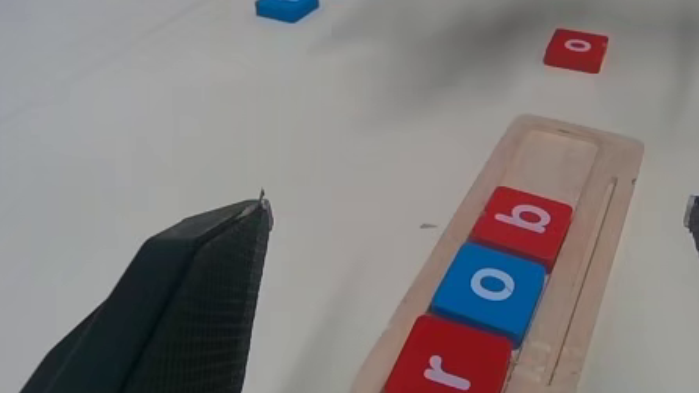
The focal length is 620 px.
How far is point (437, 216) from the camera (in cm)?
24.0
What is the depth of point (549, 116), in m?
0.297
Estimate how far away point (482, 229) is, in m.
0.218
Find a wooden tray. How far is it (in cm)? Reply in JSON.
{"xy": [582, 168], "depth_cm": 25.7}
